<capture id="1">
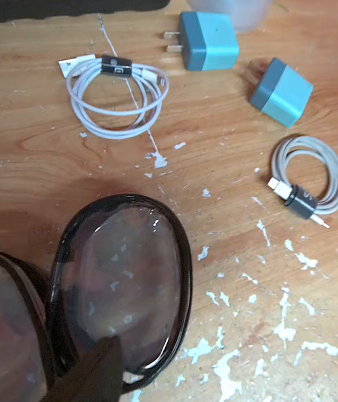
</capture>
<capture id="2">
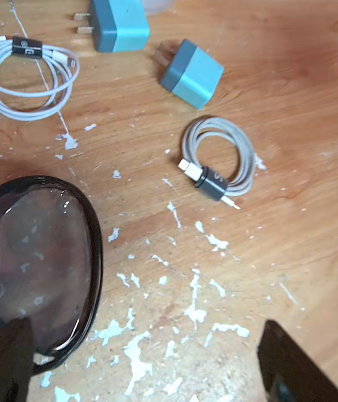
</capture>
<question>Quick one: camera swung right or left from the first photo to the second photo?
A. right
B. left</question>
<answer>A</answer>
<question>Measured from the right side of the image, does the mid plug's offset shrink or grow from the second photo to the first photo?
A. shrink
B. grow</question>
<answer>A</answer>
